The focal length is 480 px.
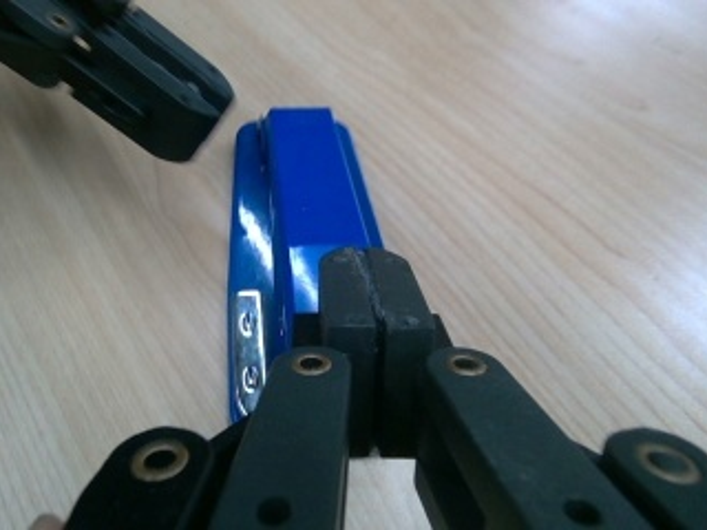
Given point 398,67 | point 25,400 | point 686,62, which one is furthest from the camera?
point 686,62

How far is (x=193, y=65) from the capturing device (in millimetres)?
147

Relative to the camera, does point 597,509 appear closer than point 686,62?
Yes

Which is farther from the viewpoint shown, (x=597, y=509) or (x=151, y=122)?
(x=151, y=122)

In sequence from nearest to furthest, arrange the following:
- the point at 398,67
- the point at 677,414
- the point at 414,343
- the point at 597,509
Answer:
the point at 597,509 → the point at 414,343 → the point at 677,414 → the point at 398,67

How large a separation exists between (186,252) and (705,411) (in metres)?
0.187

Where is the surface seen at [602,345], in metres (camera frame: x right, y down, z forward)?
(0.088, 0.029, 0.177)

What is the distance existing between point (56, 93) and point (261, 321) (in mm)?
154

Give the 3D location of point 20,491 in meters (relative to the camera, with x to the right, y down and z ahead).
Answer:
(-0.091, 0.062, 0.125)

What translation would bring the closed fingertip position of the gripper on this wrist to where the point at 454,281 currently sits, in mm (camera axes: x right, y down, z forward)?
(36, 0, 70)

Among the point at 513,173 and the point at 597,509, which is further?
the point at 513,173

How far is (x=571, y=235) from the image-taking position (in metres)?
0.204

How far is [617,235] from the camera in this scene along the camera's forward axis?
0.680 feet

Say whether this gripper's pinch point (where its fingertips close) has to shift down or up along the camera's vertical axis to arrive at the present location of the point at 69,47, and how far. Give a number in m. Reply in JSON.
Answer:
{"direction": "up", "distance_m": 0.066}

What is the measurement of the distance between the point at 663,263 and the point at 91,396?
0.218 m

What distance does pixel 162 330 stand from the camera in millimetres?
156

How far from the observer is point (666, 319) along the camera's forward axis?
0.188 metres

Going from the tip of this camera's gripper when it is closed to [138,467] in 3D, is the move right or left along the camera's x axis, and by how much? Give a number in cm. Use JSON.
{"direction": "left", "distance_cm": 2.5}

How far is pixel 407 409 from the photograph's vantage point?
3.04 inches

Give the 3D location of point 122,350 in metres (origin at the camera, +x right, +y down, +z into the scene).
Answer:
(-0.075, 0.027, 0.150)

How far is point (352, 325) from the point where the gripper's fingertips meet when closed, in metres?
0.037

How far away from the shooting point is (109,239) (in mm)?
171

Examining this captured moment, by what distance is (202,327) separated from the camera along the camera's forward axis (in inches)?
6.23

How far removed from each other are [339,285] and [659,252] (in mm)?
175

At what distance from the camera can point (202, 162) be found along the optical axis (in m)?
0.197

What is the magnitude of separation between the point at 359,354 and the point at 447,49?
0.772 feet

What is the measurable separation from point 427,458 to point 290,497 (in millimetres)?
30
